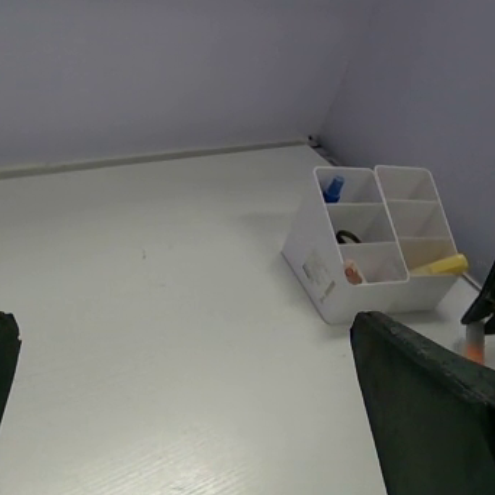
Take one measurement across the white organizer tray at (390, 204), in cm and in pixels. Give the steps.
Physical span ≈ 22.3 cm
Edges: (285, 245), (455, 245)
Span in the image = 455 − 285 = 170 px
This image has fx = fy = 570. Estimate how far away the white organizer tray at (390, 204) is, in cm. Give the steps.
Depth = focal length × physical span / span in the image = 570 × 22.3 / 170 = 74.8 cm
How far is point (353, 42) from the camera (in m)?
1.00
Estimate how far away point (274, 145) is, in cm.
104.3
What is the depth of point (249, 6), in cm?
82.7
